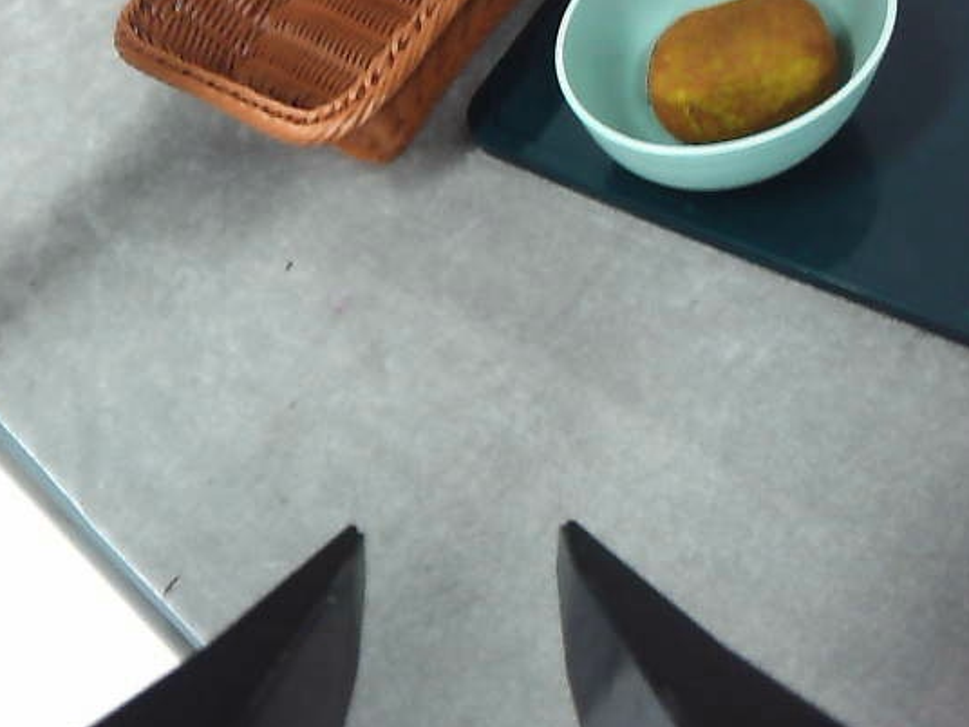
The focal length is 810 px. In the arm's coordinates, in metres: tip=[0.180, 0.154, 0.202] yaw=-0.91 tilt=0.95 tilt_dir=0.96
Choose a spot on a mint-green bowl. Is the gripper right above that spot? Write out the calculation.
Mint-green bowl: at (624, 33)
Going straight down, the gripper lands at: (665, 701)
Gap right in the picture ≈ 0.022 m (as if seen from straight overhead; perspective puts the point's pixel left of the landing spot)
Gap up in the picture ≈ 0.259 m
Picture right, in the arm's axes = (cos(yaw), sin(yaw)) = (cos(-0.91), sin(-0.91)) = (0.614, -0.790)
Picture up, in the arm's axes = (-sin(yaw), cos(yaw)) = (0.790, 0.614)
Move = gap right * picture right + gap up * picture up = 0.022 * (0.614, -0.790) + 0.259 * (0.790, 0.614) = (0.218, 0.142) m
New position = tip + move = (0.180, 0.154) + (0.218, 0.142) = (0.398, 0.296) m
Distance to move = sqrt(0.218^2 + 0.142^2) = 0.260 m
Lined up (within 0.02 m)? 0.260 >= 0.02, so no
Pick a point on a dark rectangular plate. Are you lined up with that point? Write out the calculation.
Dark rectangular plate: at (931, 196)
Going straight down, the gripper lands at: (665, 701)
Gap right in the picture ≈ 0.119 m
Gap up in the picture ≈ 0.168 m
Picture right, in the arm's axes = (cos(yaw), sin(yaw)) = (cos(-0.91), sin(-0.91)) = (0.614, -0.790)
Picture up, in the arm's axes = (-sin(yaw), cos(yaw)) = (0.790, 0.614)
Move = gap right * picture right + gap up * picture up = 0.119 * (0.614, -0.790) + 0.168 * (0.790, 0.614) = (0.206, 0.009) m
New position = tip + move = (0.180, 0.154) + (0.206, 0.009) = (0.386, 0.163) m
Distance to move = sqrt(0.206^2 + 0.009^2) = 0.206 m
Lined up (within 0.02 m)? 0.206 >= 0.02, so no
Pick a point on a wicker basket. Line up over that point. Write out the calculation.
Wicker basket: at (319, 17)
Going straight down, the gripper lands at: (665, 701)
Gap right in the picture ≈ -0.144 m
Gap up in the picture ≈ 0.359 m
Picture right, in the arm's axes = (cos(yaw), sin(yaw)) = (cos(-0.91), sin(-0.91)) = (0.614, -0.790)
Picture up, in the arm's axes = (-sin(yaw), cos(yaw)) = (0.790, 0.614)
Move = gap right * picture right + gap up * picture up = -0.144 * (0.614, -0.790) + 0.359 * (0.790, 0.614) = (0.195, 0.334) m
New position = tip + move = (0.180, 0.154) + (0.195, 0.334) = (0.375, 0.488) m
Distance to move = sqrt(0.195^2 + 0.334^2) = 0.387 m
Lined up already (within 0.02 m)? 0.387 >= 0.02, so no
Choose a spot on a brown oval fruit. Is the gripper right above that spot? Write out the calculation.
Brown oval fruit: at (742, 67)
Going straight down, the gripper lands at: (665, 701)
Gap right in the picture ≈ 0.062 m
Gap up in the picture ≈ 0.207 m
Picture right, in the arm's axes = (cos(yaw), sin(yaw)) = (cos(-0.91), sin(-0.91)) = (0.614, -0.790)
Picture up, in the arm's axes = (-sin(yaw), cos(yaw)) = (0.790, 0.614)
Move = gap right * picture right + gap up * picture up = 0.062 * (0.614, -0.790) + 0.207 * (0.790, 0.614) = (0.202, 0.078) m
New position = tip + move = (0.180, 0.154) + (0.202, 0.078) = (0.382, 0.232) m
Distance to move = sqrt(0.202^2 + 0.078^2) = 0.217 m
Lined up (within 0.02 m)? 0.217 >= 0.02, so no
